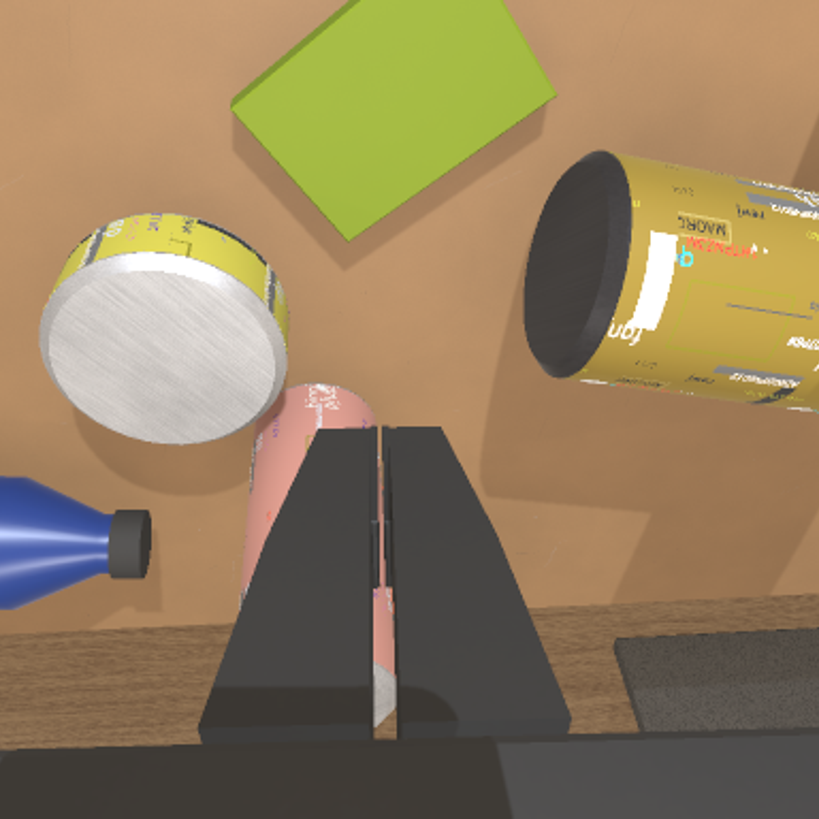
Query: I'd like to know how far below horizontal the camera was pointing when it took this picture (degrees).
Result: 48
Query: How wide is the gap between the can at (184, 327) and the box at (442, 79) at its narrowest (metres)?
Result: 0.030
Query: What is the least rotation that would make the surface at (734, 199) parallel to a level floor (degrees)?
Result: 76
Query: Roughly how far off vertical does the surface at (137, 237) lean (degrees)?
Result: 0
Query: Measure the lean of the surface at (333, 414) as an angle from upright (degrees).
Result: 0
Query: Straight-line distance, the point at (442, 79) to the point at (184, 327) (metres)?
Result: 0.116
